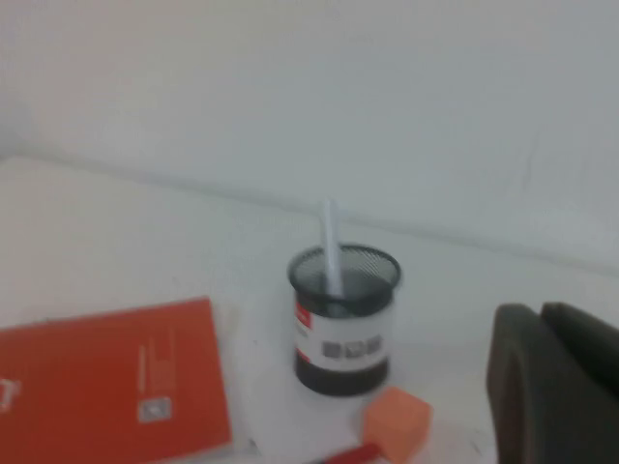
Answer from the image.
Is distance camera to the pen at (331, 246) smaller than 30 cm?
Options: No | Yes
No
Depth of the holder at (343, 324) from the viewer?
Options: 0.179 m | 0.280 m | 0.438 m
0.438 m
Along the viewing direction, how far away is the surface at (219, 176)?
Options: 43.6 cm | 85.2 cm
85.2 cm
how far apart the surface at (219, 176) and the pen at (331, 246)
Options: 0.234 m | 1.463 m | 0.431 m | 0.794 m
0.431 m
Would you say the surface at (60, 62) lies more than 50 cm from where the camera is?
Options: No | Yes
Yes
